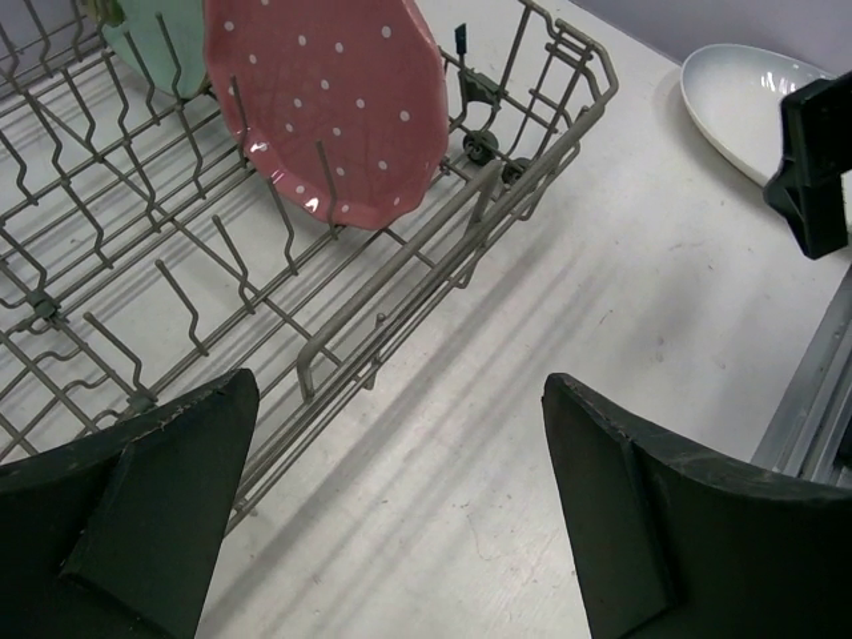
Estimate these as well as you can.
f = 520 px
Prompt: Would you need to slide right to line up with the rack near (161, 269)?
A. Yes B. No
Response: B

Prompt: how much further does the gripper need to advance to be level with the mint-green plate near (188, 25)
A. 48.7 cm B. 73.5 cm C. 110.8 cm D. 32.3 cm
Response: D

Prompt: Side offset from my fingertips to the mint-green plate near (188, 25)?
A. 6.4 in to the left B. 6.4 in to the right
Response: A

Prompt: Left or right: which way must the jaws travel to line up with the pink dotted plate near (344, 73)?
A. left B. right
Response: A

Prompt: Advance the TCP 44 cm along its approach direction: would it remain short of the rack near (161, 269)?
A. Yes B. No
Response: B

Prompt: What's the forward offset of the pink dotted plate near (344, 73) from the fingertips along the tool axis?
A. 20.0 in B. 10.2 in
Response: B

